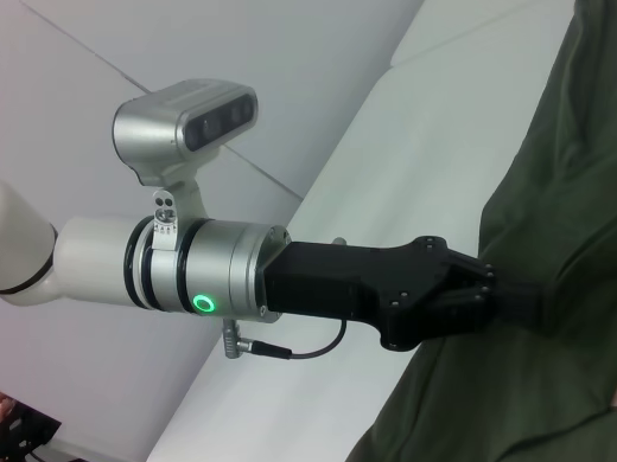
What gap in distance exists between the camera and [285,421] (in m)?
0.620

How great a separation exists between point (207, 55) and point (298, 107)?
0.144m

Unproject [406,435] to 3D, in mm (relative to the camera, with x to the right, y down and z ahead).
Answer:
(57, 119, 419)

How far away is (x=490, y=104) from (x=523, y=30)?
3.51 inches

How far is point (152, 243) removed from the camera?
0.431 meters

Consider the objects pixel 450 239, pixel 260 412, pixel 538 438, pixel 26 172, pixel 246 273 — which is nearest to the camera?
pixel 538 438

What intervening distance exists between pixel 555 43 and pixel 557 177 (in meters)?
0.191

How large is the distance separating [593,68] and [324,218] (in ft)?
1.338

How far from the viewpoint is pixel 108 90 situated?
37.08 inches

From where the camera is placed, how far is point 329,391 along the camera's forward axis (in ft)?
1.904

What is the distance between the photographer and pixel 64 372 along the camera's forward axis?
93.4 cm

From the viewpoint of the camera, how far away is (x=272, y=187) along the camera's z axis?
1022mm

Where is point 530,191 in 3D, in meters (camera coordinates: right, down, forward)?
(0.142, -0.025, 0.456)

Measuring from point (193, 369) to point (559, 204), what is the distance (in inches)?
26.15

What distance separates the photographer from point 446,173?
625 millimetres

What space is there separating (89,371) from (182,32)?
45.9cm

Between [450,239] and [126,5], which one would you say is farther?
[126,5]

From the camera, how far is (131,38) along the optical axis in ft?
3.091

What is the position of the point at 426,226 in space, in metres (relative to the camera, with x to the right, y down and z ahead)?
(0.099, -0.003, 0.598)

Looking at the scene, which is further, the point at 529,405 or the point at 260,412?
the point at 260,412

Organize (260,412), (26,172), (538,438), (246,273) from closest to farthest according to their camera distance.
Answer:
1. (538,438)
2. (246,273)
3. (260,412)
4. (26,172)

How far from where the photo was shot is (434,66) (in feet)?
2.662

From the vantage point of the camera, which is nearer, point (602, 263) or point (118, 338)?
point (602, 263)
